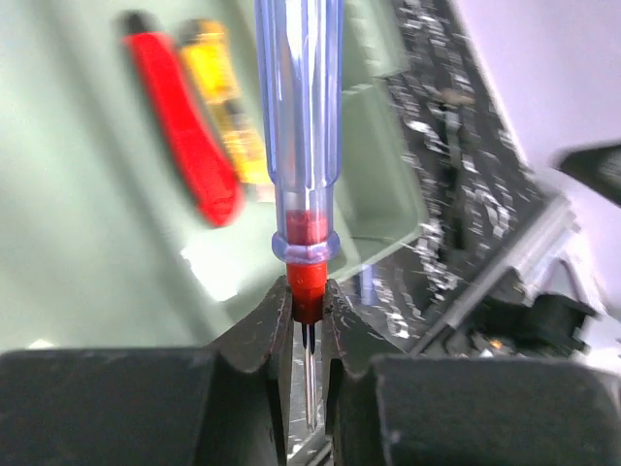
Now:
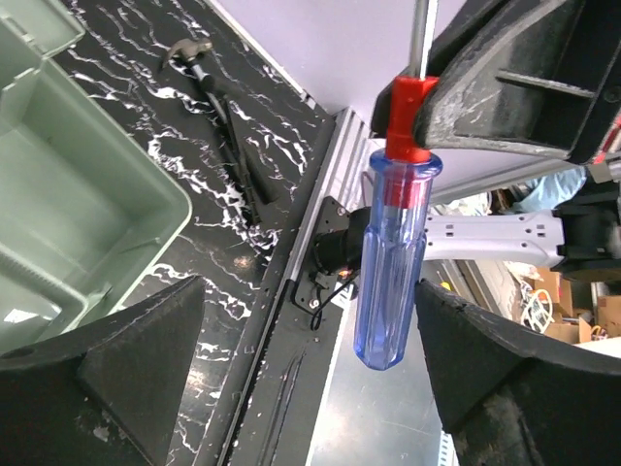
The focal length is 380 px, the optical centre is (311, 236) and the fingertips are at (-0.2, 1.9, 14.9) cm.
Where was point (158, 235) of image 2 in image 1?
[385, 235]
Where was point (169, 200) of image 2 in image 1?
[405, 212]
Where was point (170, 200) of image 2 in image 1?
[405, 212]
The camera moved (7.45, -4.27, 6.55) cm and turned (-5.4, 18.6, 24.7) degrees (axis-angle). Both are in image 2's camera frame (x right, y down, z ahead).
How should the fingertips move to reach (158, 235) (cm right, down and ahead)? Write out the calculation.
Match in image 1: (385, 235)
Lens distortion: small
Without the rotation = (385, 235) rotated by (5.4, -18.6, -24.7) degrees = (249, 196)
Disparity in x = 249 - 158 = 91 px
Pixels from centre = 249 - 311 = -62 px
Depth = (focal length × move right - pixels from centre × move ahead) / disparity = (380 × 7.45 - (-62) × 6.55) / 91 = (2831 - (-406.1)) / 91 = 3237.1 / 91 = 35.6 cm
Right of the camera ≈ -14.5 cm
Down from the camera ≈ -0.1 cm
Offset = (right, down, depth) - fingertips = (-14.5, -0.1, 35.6) - (-0.2, 1.9, 14.9) = (-14.3, -2.0, 20.7) cm
Would closing now pinch that exact spot? no
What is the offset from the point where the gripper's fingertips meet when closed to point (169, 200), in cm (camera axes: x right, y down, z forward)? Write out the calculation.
Match in image 1: (405, 212)
Lens distortion: small
Without the rotation = (405, 212) rotated by (5.4, -18.6, -24.7) degrees = (258, 167)
Disparity in x = 258 - 169 = 89 px
Pixels from centre = 258 - 311 = -53 px
Depth = (focal length × move right - pixels from centre × move ahead) / disparity = (380 × 7.45 - (-53) × 6.55) / 89 = (2831 - (-347.15)) / 89 = 3178.15 / 89 = 35.7 cm
Right of the camera ≈ -13.5 cm
Down from the camera ≈ -3.4 cm
Offset = (right, down, depth) - fingertips = (-13.5, -3.4, 35.7) - (-0.2, 1.9, 14.9) = (-13.3, -5.3, 20.8) cm
Would closing now pinch that exact spot? no
